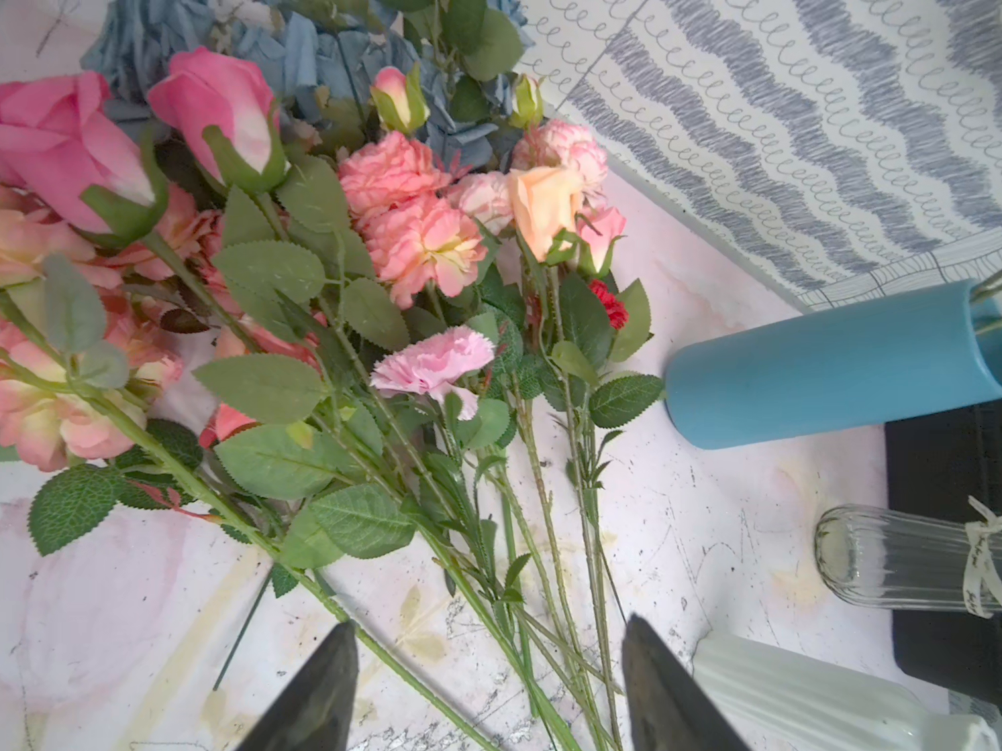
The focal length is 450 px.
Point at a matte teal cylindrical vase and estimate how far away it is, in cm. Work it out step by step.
Location: (886, 359)
Endpoints: (826, 311), (851, 426)
Apparent size = √((851 - 826)² + (426 - 311)²) = 118 px
True size ≈ 8.0 cm
Depth = focal length × true size / apparent size = 450 × 8.0 / 118 = 30.5 cm
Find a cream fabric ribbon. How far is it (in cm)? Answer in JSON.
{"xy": [980, 579], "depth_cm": 39.8}
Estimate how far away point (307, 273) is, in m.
0.221
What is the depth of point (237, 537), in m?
0.256
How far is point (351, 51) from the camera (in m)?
0.296
